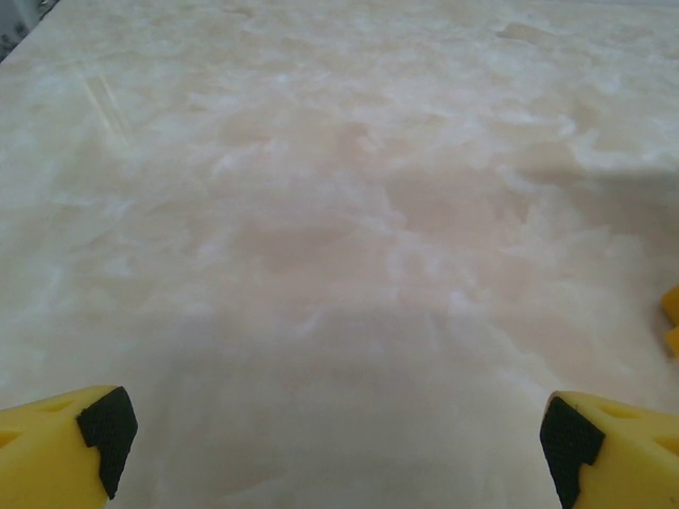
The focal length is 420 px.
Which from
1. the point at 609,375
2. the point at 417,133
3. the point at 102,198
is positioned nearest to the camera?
the point at 609,375

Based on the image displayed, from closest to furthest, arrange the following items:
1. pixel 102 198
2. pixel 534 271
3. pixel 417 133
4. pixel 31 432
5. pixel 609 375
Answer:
1. pixel 31 432
2. pixel 609 375
3. pixel 534 271
4. pixel 102 198
5. pixel 417 133

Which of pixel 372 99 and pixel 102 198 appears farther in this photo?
pixel 372 99

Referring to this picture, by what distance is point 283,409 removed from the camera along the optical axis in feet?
0.50

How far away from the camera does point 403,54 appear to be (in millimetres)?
295

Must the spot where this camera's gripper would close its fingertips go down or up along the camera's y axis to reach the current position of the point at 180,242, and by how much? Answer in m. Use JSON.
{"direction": "up", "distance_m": 0.042}

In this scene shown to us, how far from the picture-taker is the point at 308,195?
215 mm

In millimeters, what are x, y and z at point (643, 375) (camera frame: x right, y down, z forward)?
(121, 46, 161)

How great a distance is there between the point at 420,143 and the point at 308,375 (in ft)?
0.49

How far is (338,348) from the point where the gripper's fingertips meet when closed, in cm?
7.3

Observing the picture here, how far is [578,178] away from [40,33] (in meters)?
0.38

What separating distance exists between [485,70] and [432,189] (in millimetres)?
125

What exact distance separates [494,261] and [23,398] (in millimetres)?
201

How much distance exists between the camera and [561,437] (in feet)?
0.28

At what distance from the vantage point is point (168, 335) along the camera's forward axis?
16.9cm

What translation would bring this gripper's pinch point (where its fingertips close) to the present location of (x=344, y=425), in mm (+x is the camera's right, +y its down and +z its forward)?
(3, 26, 56)

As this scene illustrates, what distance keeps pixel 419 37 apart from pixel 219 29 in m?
0.15

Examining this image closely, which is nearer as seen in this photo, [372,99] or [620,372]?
[620,372]

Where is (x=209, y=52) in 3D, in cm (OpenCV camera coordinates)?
(-8.8, -14.7, 29.5)

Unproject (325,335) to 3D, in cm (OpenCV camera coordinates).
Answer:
(-0.3, 3.2, 17.0)

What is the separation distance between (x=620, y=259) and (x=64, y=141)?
30.1cm

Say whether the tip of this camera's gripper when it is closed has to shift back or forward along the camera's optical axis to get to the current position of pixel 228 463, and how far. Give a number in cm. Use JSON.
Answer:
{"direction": "forward", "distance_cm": 4.8}

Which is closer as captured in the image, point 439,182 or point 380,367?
point 380,367

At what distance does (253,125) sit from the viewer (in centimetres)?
24.8

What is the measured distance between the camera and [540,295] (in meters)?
0.18

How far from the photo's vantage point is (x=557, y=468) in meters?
0.09

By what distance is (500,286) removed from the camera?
184mm
